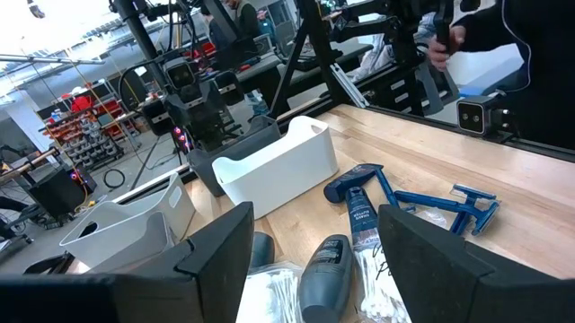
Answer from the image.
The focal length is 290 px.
Between pixel (68, 145) and pixel (507, 231), the greater distance from the camera belongs to pixel (68, 145).
Between pixel (12, 125) and pixel (484, 168), the one closer to the camera is pixel (484, 168).
Pixel (59, 136) and pixel (550, 264) sit about 4373 mm from each other.
The range from the camera to pixel (267, 135) is 602 mm.
From the camera's viewpoint, the farther of pixel (550, 264) and pixel (59, 136) is pixel (59, 136).
